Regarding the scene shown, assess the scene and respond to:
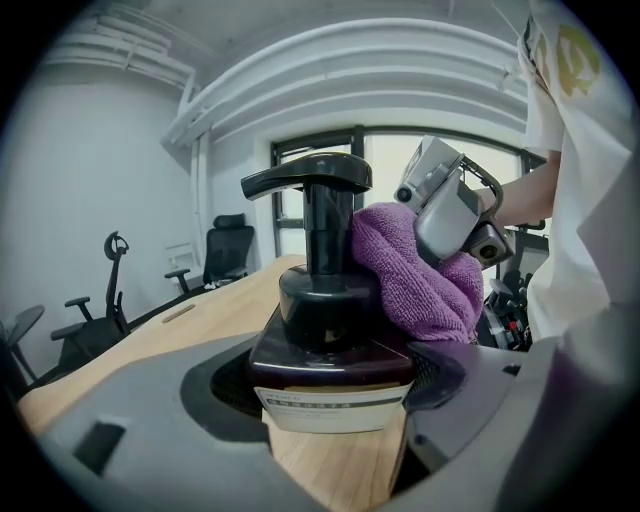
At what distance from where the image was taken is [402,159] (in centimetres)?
110.6

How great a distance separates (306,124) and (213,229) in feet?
4.298

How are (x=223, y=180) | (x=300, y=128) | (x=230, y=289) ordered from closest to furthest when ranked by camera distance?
1. (x=230, y=289)
2. (x=300, y=128)
3. (x=223, y=180)

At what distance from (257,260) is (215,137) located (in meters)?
1.564

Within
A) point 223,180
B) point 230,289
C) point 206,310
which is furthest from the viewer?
point 223,180

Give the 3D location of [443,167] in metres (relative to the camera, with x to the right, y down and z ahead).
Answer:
(0.109, -0.083, 0.108)

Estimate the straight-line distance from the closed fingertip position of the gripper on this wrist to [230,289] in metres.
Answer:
0.528

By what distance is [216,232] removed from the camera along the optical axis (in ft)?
4.225

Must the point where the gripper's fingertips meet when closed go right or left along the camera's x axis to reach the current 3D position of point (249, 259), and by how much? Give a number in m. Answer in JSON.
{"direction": "left", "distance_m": 0.804}

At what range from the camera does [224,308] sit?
379 millimetres

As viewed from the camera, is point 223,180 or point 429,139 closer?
point 429,139

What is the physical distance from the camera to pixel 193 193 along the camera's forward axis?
1.286 metres

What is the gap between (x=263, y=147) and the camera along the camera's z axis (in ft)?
4.128

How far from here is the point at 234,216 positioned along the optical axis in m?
1.352

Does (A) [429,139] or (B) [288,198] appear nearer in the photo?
(A) [429,139]

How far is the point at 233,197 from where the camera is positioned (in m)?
1.387

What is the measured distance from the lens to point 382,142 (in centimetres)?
111.4

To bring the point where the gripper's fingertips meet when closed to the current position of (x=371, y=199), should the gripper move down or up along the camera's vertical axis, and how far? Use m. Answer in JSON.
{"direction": "up", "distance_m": 0.568}

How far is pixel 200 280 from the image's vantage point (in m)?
1.318

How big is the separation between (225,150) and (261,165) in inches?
21.51

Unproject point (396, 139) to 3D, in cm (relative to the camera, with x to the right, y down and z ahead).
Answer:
(62.1, -103.2, 106.7)

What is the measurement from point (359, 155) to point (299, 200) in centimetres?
73.5

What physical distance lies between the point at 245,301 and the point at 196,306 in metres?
0.164

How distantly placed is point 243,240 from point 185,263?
995 mm

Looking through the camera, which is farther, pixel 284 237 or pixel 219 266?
pixel 284 237

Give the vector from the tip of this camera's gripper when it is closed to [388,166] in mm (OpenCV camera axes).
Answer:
(541, -845, 1053)

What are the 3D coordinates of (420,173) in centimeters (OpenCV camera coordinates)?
(10.0, -8.8, 13.4)
